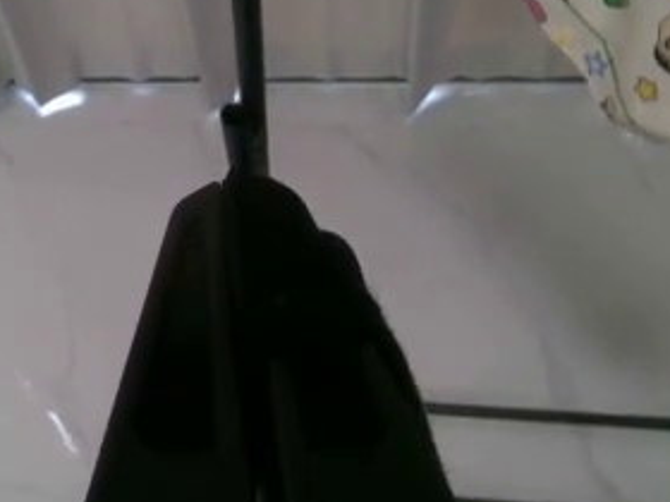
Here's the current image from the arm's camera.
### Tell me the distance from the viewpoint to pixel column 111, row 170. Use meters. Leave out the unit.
1.48

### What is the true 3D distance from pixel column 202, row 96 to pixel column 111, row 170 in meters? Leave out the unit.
0.24

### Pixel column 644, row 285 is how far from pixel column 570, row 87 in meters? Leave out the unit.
0.42

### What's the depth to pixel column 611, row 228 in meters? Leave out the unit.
1.45

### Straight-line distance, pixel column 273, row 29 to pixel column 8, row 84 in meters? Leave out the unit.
0.60

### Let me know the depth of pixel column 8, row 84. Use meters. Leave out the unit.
1.56

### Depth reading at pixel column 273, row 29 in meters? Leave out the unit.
1.44

